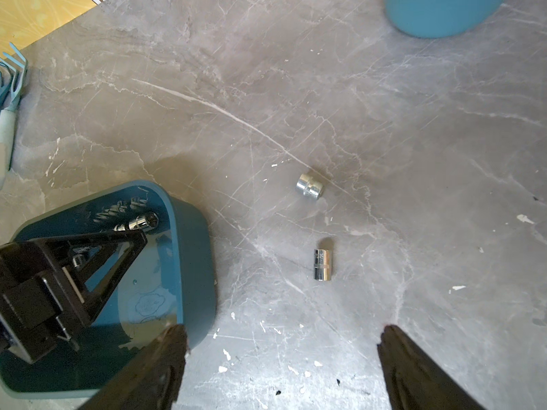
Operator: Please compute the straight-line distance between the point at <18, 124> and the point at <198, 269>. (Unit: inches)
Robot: 19.4
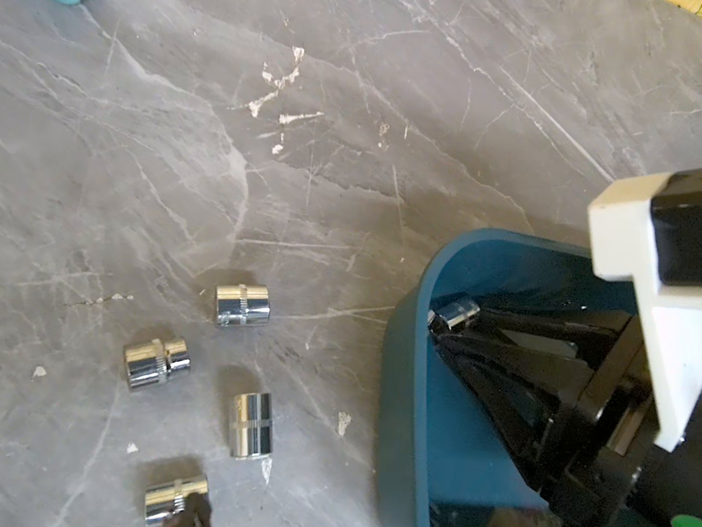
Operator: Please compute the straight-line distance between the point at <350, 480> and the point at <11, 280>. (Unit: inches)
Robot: 7.0
